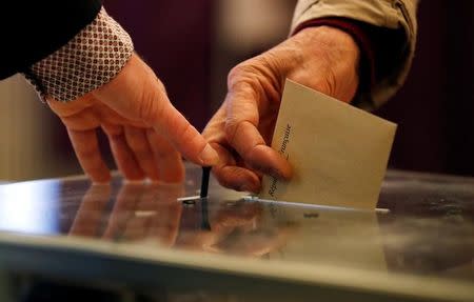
Could you tell me whether the white paper envelope would fit into a gap 20 cm wide? yes
What's the depth of the white paper envelope in this frame in centimeters? approx. 76.6 cm
